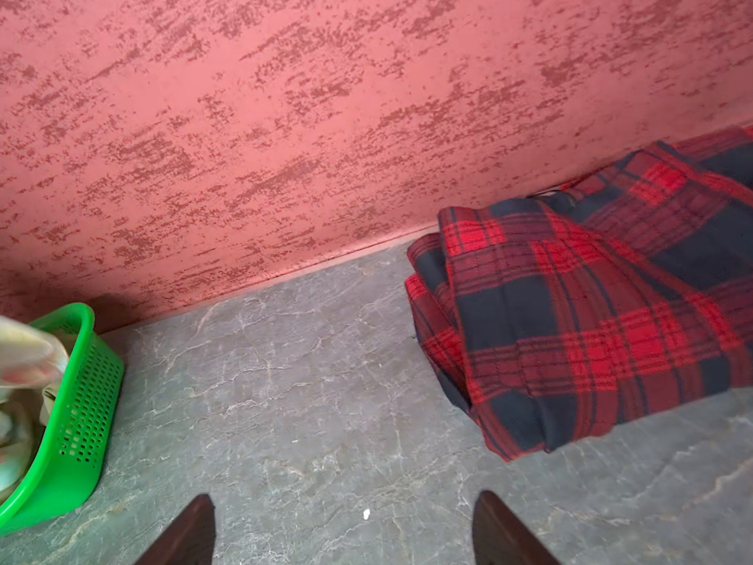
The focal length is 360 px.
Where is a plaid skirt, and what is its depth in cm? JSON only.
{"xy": [634, 309], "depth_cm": 23.6}
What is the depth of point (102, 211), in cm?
43.8
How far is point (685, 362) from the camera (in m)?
0.223
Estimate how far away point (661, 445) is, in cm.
25.3
